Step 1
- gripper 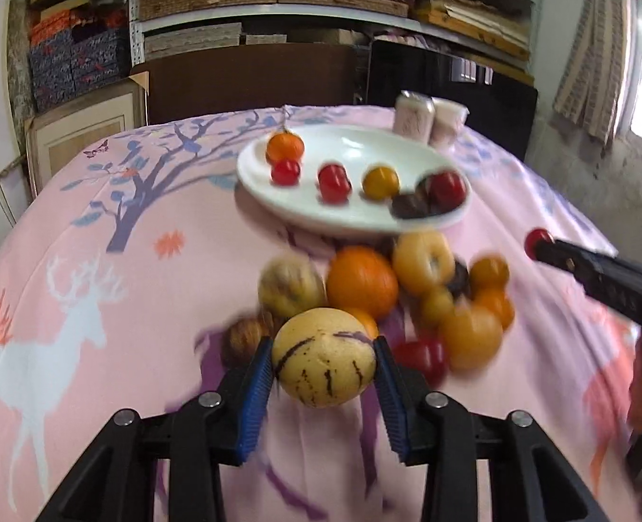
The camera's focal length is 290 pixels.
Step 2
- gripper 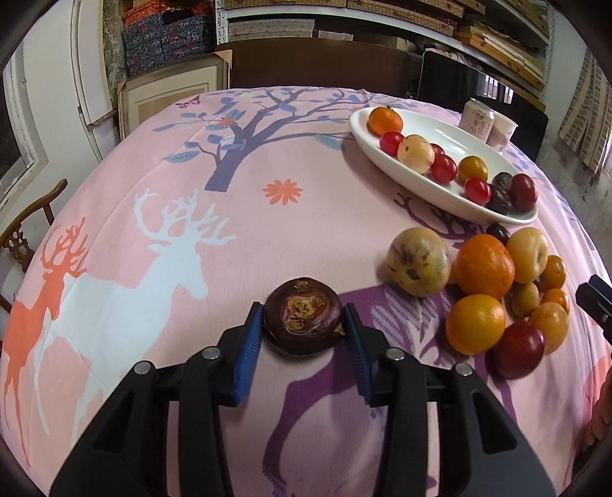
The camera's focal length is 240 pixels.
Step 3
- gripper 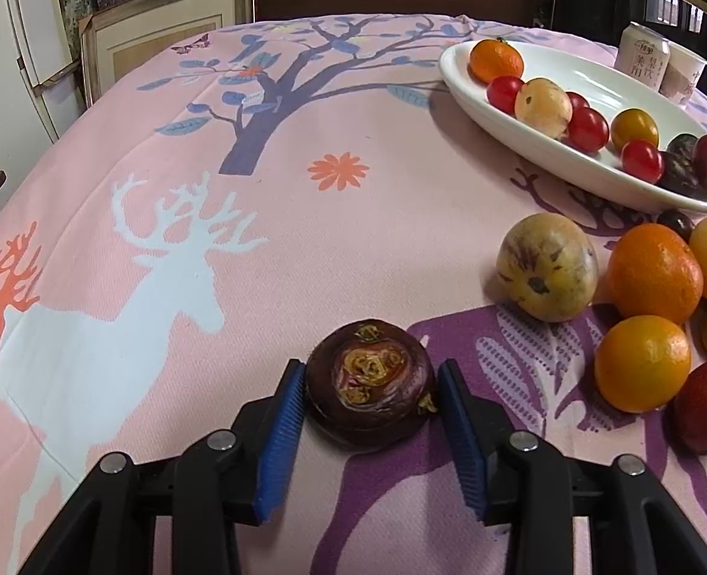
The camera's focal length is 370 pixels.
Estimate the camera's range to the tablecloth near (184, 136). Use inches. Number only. 9.3
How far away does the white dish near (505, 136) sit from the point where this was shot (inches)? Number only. 7.1
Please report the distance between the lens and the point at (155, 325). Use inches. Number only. 5.5
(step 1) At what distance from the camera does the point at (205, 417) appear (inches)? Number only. 2.6
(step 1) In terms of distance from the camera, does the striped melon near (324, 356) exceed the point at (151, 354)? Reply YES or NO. NO
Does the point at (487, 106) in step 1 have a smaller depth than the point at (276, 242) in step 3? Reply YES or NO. NO
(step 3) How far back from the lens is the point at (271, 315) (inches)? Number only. 5.7
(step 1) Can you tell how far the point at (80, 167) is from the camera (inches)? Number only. 14.3
